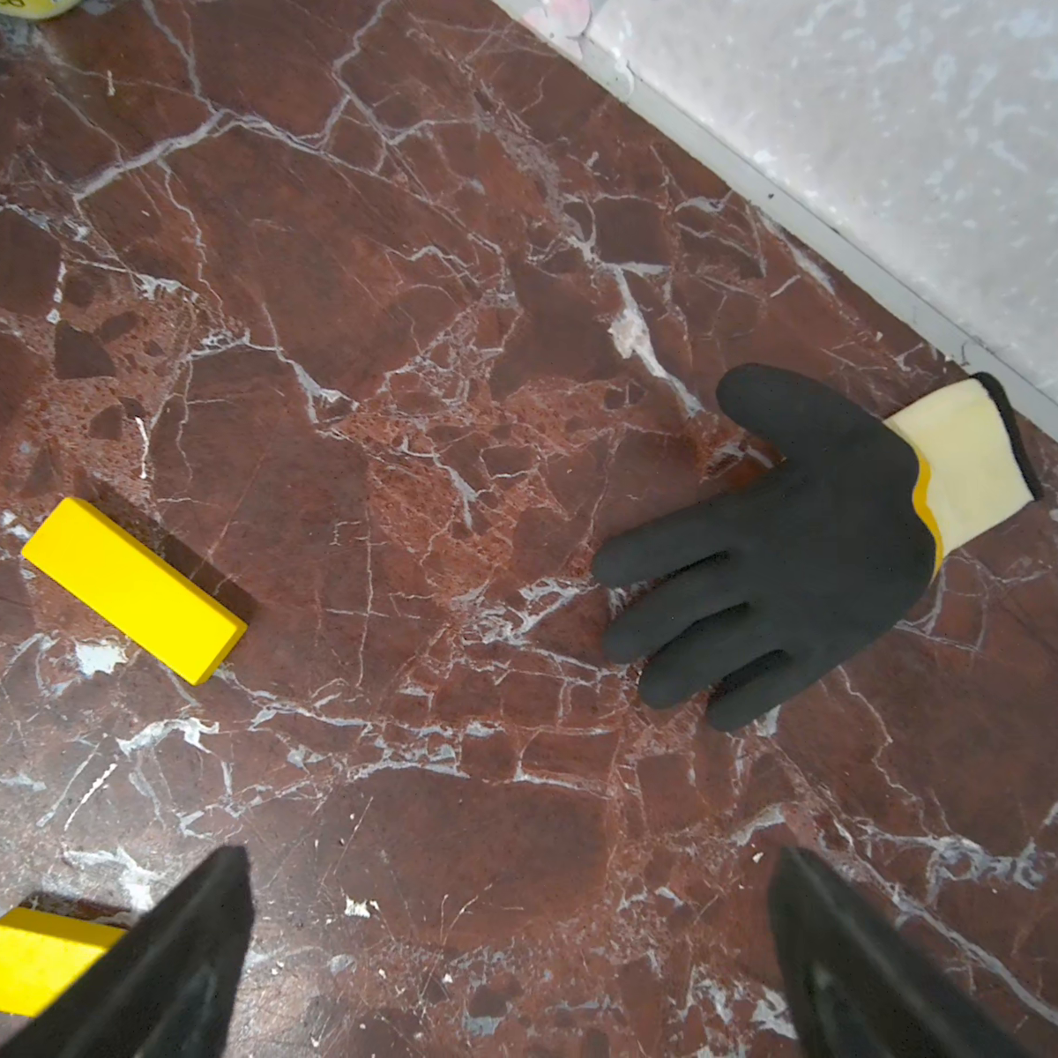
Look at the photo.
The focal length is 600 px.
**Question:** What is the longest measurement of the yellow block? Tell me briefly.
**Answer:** I'd say 9.4 cm.

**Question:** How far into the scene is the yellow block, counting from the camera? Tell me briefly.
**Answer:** The depth is 25.8 cm.

